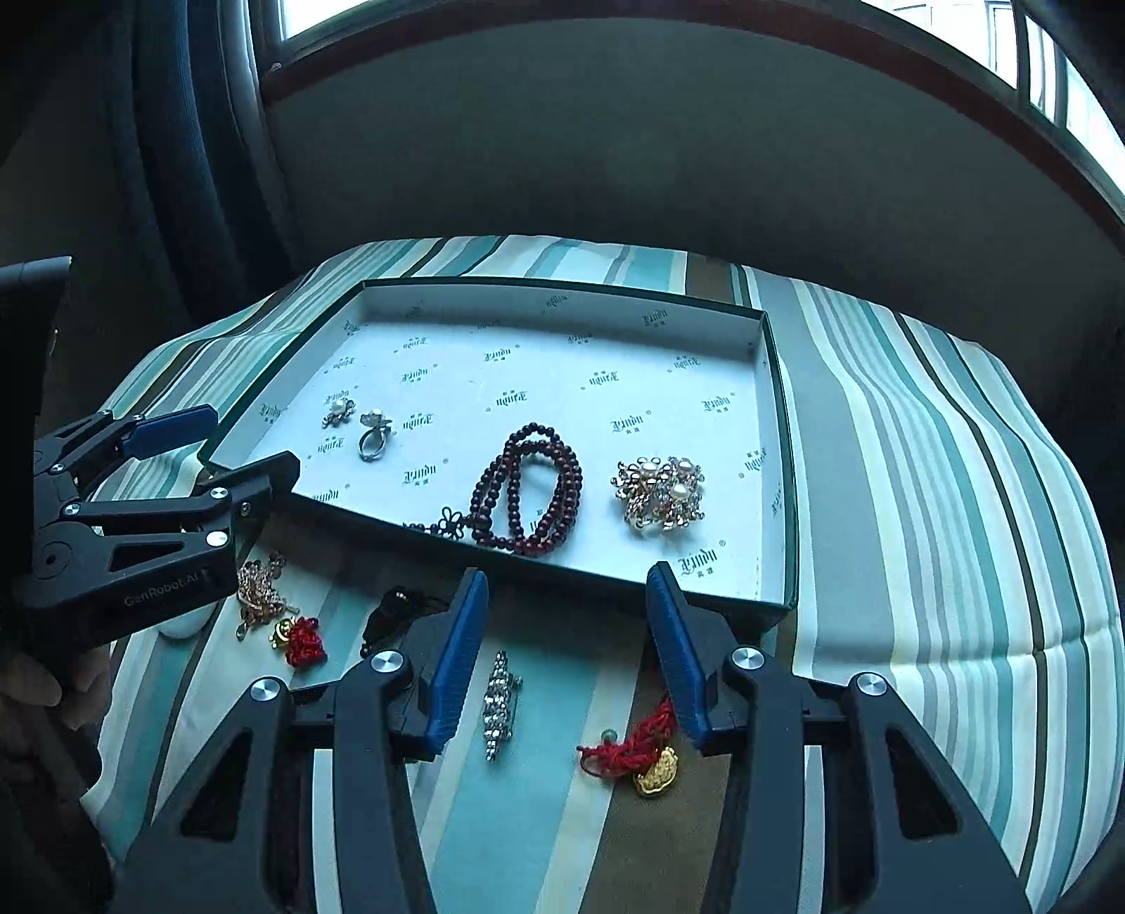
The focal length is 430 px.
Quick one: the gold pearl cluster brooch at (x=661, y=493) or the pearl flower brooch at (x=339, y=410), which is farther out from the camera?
Measured from the camera, the farther of the pearl flower brooch at (x=339, y=410) and the gold pearl cluster brooch at (x=661, y=493) is the pearl flower brooch.

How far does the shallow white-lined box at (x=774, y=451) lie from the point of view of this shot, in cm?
Measured from the camera, the shallow white-lined box at (x=774, y=451) is 20.2 centimeters away.

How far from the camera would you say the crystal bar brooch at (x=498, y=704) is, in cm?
The crystal bar brooch at (x=498, y=704) has a depth from the camera of 14.5 centimeters.

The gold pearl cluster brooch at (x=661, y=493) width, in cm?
The real width of the gold pearl cluster brooch at (x=661, y=493) is roughly 4.0 centimeters.

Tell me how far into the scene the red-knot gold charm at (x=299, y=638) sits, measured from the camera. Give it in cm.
The red-knot gold charm at (x=299, y=638) is at a depth of 15.6 centimeters.

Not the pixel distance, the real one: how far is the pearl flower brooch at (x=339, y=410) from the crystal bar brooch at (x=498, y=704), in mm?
In the real scene, the pearl flower brooch at (x=339, y=410) and the crystal bar brooch at (x=498, y=704) are separated by 207 millimeters, point to point.

